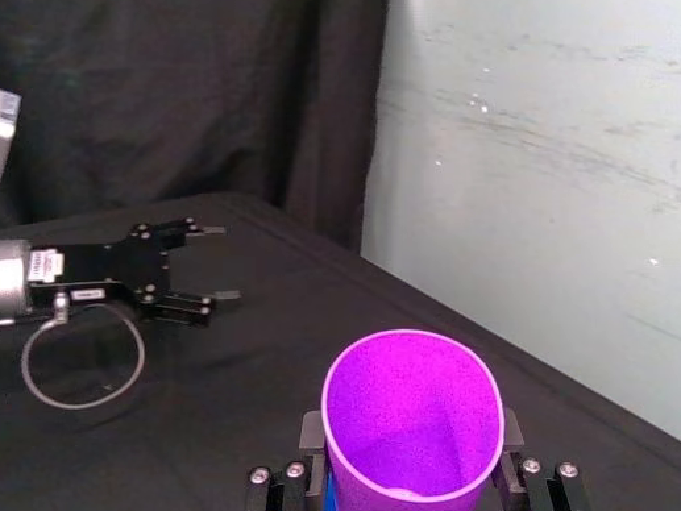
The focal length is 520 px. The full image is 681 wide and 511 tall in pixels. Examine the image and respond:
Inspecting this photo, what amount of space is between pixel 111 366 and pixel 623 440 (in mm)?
465

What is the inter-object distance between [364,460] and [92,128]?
0.762m

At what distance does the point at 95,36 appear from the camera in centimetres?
75.2

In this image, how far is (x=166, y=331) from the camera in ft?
1.800

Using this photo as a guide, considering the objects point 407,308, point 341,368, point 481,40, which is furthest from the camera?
point 481,40

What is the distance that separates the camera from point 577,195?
721 millimetres

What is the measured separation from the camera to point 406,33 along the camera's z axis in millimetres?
917

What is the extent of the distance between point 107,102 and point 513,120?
1.998ft

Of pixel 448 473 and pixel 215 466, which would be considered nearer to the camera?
pixel 448 473

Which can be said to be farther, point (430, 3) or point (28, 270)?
point (430, 3)

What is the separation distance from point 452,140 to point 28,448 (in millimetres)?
732

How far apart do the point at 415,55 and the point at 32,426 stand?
0.786m

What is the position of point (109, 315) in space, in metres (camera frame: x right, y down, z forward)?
(-0.247, 0.065, 0.571)

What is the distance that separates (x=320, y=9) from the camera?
83.6 centimetres

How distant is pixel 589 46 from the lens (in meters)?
0.664

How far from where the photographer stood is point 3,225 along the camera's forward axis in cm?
79.6

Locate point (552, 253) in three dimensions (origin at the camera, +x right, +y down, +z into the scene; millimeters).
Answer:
(325, -3, 775)

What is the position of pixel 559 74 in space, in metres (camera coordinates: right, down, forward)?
(0.305, -0.253, 0.705)

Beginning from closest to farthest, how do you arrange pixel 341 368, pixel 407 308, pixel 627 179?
1. pixel 341 368
2. pixel 407 308
3. pixel 627 179

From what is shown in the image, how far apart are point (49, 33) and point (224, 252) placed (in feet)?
1.253

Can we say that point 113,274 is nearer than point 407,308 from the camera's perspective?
Yes

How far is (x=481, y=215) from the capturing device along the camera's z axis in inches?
34.24

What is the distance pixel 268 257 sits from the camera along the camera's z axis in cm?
71.3
